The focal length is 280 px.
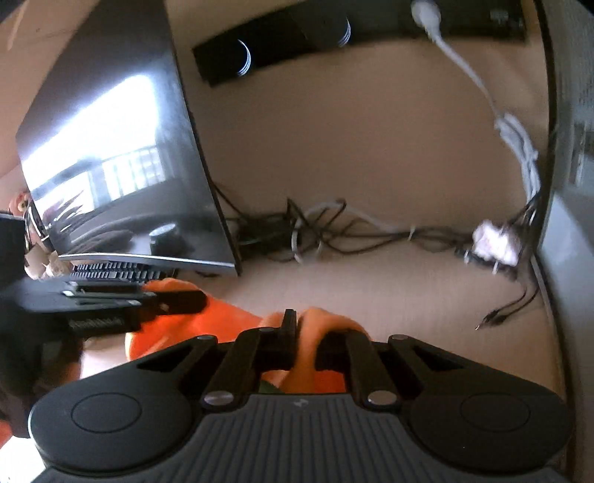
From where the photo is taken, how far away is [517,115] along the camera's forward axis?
239mm

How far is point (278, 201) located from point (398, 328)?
0.939ft

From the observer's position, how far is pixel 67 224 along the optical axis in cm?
45.6

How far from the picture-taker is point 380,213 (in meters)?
0.417

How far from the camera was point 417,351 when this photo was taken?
0.257 feet

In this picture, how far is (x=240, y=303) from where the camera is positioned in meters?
0.408

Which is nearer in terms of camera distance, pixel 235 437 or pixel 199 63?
pixel 235 437

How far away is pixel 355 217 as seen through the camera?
42.7cm

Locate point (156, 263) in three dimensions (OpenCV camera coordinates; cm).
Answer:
(-21.7, 1.5, 38.1)

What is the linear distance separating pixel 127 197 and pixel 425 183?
421mm

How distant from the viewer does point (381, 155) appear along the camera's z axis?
36.1 centimetres

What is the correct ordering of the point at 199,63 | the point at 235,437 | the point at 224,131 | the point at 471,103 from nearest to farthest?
the point at 235,437 < the point at 471,103 < the point at 199,63 < the point at 224,131

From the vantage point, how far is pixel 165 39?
0.182 m

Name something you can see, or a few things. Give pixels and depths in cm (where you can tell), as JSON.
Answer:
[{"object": "beige desk", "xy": [408, 290], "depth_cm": 33.9}, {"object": "garment", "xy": [230, 323]}]

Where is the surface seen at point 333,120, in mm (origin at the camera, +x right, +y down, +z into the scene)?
(45, -184, 352)

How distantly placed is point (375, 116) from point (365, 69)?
6.6 centimetres

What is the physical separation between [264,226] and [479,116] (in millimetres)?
381

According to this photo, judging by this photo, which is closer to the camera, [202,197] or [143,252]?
[202,197]
